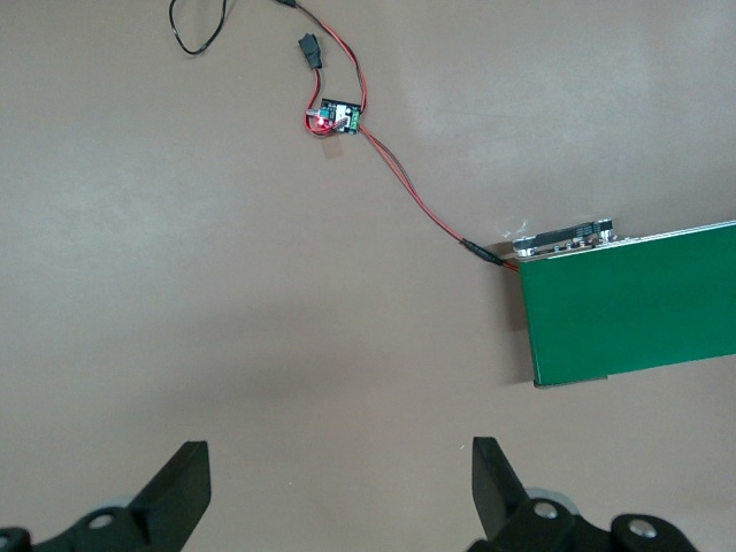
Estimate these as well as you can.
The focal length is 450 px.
Query: If I'm looking through this camera, how far away is the surface at (638,497)?
Result: 60.9 cm
Query: Does the surface at (137,528) lie farther from the camera than the surface at (133,395)? True or false?
Result: false
Query: how far away is the surface at (574,104) from the camera in this shot
Result: 53.2 cm
Query: What's the camera depth reading for the surface at (373,259)?
Result: 57.7 cm
Query: How far is the surface at (214,99) from where the picture was taken?
Result: 55.4 cm
Query: Compute the depth of the surface at (102,160) in camera coordinates.
Result: 57.4 cm
Query: In the actual world, the surface at (638,497) is how far from the surface at (133,395)?
Result: 71.8 cm
